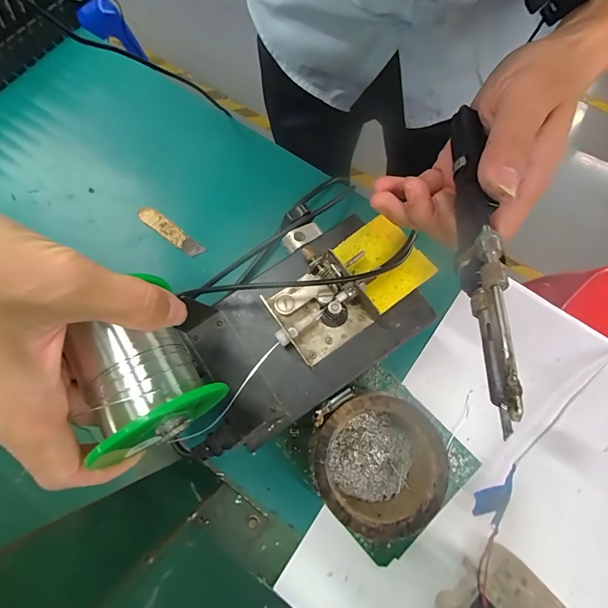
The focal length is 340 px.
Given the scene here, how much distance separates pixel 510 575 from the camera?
0.865ft

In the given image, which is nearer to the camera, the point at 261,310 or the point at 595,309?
the point at 261,310

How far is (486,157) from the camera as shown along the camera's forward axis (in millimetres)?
174

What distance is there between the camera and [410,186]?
0.203 m

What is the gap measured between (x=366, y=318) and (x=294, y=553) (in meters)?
0.207

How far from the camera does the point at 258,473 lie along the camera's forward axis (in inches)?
11.99

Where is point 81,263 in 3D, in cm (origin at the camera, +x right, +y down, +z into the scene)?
(-8.6, -1.6, 13.2)

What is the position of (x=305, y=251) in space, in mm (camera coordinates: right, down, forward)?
(1, -41, 266)

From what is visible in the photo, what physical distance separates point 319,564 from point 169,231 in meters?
0.342

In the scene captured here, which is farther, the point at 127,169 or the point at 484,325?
the point at 127,169

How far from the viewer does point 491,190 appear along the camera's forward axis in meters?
0.166

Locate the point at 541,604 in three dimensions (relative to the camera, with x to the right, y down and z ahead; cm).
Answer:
(17.8, 22.5, 25.6)

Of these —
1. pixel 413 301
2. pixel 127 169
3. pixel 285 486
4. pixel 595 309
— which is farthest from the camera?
pixel 595 309

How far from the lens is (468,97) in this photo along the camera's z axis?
47.3 cm

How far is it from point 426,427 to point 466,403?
0.081m

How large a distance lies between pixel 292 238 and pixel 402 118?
36.2cm

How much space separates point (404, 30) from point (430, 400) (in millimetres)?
408

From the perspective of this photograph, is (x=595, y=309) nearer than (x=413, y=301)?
No

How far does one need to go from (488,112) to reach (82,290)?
0.219m

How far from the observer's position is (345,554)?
28.6 cm

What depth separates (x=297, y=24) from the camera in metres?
0.436

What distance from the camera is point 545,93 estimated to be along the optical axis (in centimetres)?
17.8

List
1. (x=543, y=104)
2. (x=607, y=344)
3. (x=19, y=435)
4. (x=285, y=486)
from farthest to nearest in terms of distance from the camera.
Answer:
(x=607, y=344)
(x=285, y=486)
(x=543, y=104)
(x=19, y=435)
